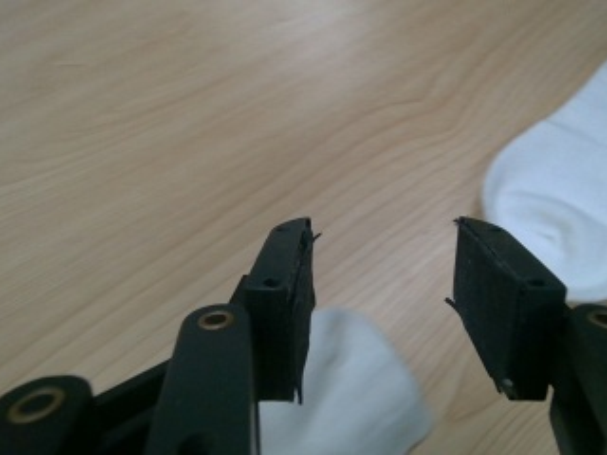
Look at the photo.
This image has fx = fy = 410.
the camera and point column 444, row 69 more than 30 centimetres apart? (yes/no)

no

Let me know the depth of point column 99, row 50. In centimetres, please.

27.5

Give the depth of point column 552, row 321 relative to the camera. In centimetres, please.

6.7

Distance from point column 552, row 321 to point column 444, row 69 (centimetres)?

19.7

